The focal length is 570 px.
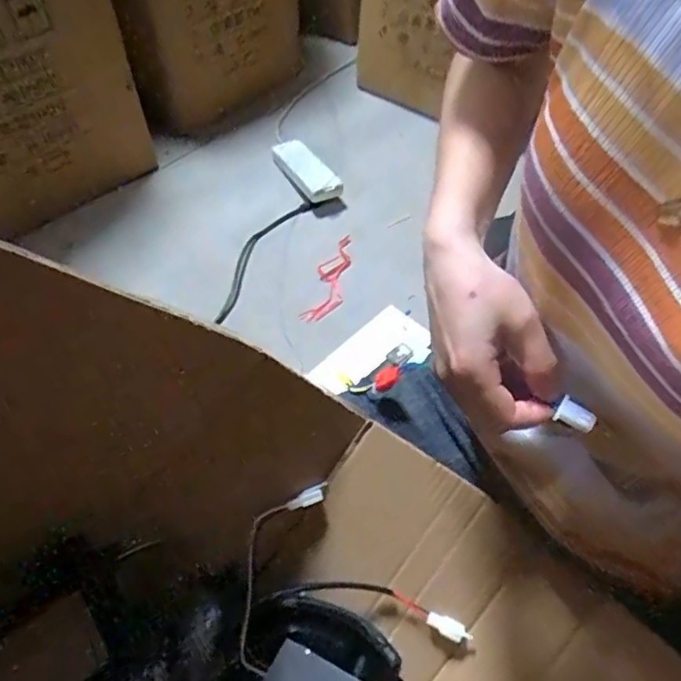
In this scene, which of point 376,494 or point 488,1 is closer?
point 488,1

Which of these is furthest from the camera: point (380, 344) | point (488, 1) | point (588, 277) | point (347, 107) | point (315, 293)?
point (347, 107)

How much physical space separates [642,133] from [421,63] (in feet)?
4.138

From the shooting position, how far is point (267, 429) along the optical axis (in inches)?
17.59

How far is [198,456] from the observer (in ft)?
1.408

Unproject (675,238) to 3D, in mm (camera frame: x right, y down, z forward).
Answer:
(137, -41, 232)

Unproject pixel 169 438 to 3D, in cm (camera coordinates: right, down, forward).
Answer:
(-12.4, 7.1, 41.3)

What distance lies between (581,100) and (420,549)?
36.4 centimetres

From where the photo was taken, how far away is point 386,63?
4.486 ft

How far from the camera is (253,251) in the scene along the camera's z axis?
1129 mm

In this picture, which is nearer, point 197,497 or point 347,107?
point 197,497

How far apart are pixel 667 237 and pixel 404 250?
36.30 inches

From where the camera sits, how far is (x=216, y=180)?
1454mm

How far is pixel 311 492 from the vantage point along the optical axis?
0.471 meters

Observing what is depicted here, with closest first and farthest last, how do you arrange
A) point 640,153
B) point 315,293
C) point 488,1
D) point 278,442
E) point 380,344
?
point 640,153
point 488,1
point 278,442
point 380,344
point 315,293

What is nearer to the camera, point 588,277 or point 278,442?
point 588,277

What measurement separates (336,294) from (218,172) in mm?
575

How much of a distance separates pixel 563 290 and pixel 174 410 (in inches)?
10.66

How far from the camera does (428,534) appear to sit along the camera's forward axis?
47.7 centimetres

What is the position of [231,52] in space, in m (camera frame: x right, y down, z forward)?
(-0.231, -0.611, 1.209)

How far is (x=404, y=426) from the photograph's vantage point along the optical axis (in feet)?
1.634

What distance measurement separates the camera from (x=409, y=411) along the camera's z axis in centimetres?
50.7

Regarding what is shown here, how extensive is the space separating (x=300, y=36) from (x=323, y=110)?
18.2 cm
